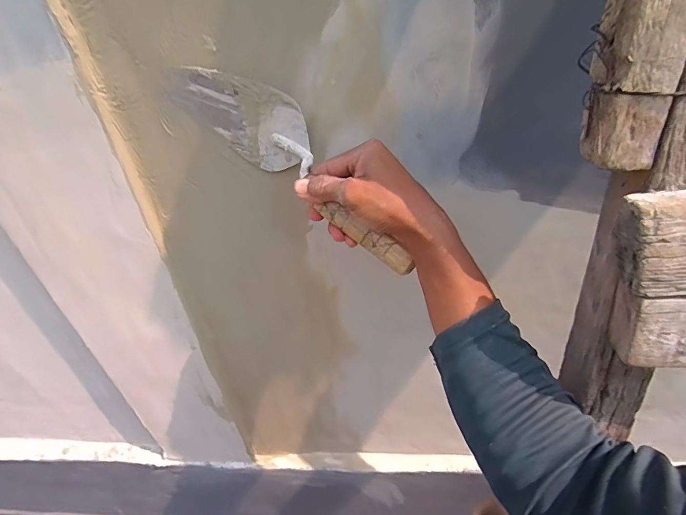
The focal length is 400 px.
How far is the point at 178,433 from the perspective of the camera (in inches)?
31.90

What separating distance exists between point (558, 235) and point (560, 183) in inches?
2.91

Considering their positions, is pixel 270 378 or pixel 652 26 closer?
pixel 652 26

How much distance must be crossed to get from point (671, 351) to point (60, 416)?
3.428ft

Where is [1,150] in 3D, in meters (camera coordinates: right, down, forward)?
(-0.382, -0.120, 0.453)

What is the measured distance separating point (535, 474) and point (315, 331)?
0.389 m

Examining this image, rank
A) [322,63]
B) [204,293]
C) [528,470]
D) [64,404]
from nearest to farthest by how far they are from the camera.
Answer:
1. [528,470]
2. [322,63]
3. [204,293]
4. [64,404]

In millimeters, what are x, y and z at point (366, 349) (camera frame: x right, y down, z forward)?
(37, 147, 644)

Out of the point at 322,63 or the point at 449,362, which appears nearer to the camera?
the point at 449,362

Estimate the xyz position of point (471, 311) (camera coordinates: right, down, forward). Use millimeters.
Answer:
(104, 44, 326)

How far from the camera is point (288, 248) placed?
0.533 metres

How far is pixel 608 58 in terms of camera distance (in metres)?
0.234

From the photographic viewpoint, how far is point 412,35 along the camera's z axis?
1.191ft

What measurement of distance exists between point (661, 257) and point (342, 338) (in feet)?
1.521

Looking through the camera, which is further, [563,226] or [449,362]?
[563,226]

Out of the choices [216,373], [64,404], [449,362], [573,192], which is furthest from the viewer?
[64,404]

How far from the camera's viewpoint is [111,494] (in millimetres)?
1029

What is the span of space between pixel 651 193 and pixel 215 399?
705 millimetres

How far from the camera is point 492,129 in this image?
1.348 feet

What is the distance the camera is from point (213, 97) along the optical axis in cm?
40.7

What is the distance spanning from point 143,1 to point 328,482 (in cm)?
91.4

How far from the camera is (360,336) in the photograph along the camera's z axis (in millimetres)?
623

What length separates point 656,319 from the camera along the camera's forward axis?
0.248 metres
